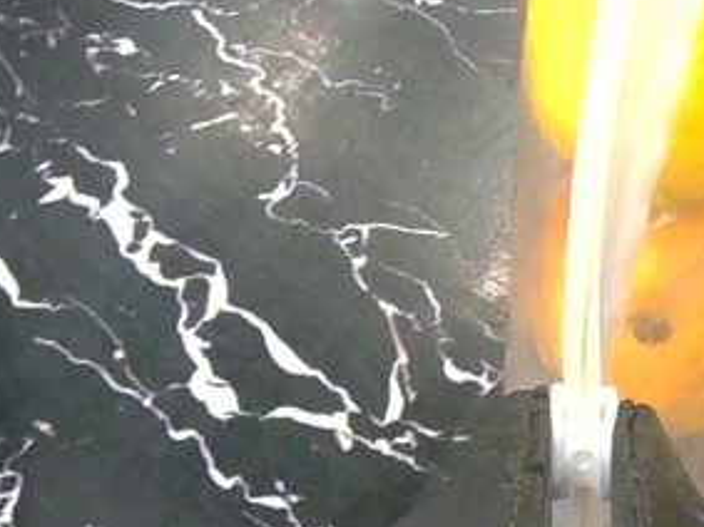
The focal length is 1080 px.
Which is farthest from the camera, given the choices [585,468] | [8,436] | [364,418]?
[8,436]

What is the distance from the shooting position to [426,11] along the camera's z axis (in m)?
0.388

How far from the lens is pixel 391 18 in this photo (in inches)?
15.40

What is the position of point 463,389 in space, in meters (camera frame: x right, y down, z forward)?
(0.039, 0.043, 0.368)

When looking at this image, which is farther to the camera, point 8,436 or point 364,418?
point 8,436

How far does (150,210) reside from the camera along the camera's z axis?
410mm

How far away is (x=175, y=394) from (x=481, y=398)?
10.9 centimetres

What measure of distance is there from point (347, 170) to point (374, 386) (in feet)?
0.251

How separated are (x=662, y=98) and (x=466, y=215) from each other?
0.242 m

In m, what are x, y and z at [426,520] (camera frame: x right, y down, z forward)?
(0.007, 0.023, 0.098)

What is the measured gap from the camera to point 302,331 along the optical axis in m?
0.388

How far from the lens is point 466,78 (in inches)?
14.97

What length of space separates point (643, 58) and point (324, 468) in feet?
0.896

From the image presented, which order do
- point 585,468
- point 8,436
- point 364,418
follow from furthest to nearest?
point 8,436 → point 364,418 → point 585,468

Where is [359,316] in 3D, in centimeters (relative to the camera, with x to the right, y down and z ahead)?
(0.4, 1.9, 38.2)

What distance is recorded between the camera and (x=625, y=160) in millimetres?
132

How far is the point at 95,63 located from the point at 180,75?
33 mm

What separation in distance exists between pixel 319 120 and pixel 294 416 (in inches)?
4.11

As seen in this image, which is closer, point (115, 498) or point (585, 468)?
point (585, 468)

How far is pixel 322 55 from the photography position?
39.7 cm

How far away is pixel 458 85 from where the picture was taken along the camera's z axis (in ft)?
1.250

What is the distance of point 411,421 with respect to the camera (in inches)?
14.67
